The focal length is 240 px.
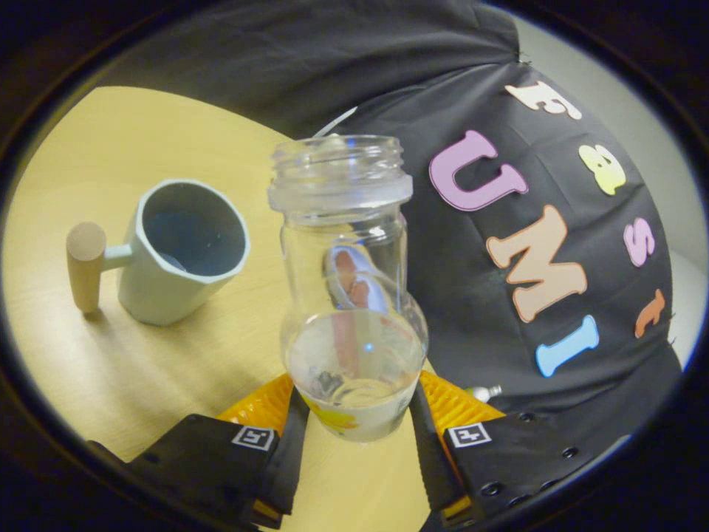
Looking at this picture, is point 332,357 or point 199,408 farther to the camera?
point 199,408

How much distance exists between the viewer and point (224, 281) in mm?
144

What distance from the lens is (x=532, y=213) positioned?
2.036ft

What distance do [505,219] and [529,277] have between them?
23.3 centimetres

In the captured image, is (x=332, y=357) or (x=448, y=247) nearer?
(x=332, y=357)

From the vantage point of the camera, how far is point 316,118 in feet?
2.45

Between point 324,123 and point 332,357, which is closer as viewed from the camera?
point 332,357

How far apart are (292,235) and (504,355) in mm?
914

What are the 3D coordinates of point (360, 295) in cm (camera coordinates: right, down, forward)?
(0.2, 1.1, 7.6)

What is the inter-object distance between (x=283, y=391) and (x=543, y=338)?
908mm

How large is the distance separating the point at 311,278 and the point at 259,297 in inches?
9.55

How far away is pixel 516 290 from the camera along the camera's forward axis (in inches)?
26.29

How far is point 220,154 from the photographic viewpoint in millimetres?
361

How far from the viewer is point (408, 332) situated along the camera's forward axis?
88 mm

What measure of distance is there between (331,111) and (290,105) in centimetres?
16.9

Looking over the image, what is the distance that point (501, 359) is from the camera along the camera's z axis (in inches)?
27.41

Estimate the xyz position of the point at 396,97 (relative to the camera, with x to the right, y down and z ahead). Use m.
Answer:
(0.158, -0.765, 0.716)

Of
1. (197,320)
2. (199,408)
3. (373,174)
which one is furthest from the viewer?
(197,320)

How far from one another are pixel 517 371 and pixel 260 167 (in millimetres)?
1091

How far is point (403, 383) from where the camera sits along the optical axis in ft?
0.28

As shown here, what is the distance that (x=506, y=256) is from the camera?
26.54 inches

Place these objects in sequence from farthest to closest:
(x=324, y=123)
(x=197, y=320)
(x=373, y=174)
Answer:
(x=324, y=123) → (x=197, y=320) → (x=373, y=174)

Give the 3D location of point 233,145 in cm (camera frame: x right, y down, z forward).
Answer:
(-26.3, -30.1, 41.0)
